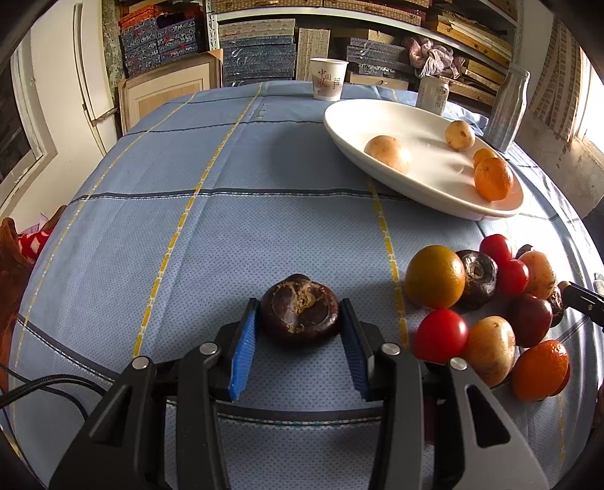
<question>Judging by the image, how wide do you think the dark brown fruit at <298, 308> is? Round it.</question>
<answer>4 cm.</answer>
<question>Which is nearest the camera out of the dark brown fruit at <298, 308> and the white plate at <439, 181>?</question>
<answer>The dark brown fruit.</answer>
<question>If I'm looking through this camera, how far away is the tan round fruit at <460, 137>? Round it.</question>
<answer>23 cm.</answer>
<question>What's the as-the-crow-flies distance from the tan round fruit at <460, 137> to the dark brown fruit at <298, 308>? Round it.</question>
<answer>31 cm.</answer>
